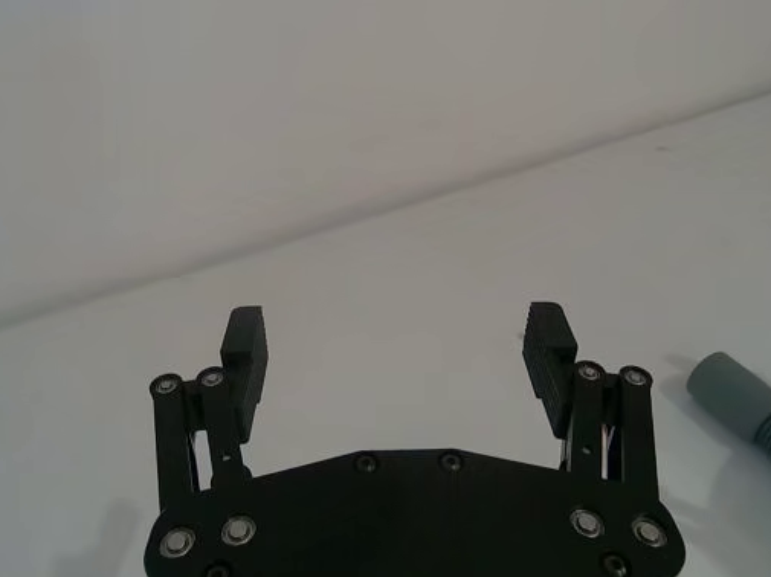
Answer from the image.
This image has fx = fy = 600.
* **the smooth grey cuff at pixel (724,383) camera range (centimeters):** 28.1
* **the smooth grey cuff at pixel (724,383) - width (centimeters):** 2.6
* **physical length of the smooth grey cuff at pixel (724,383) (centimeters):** 3.7
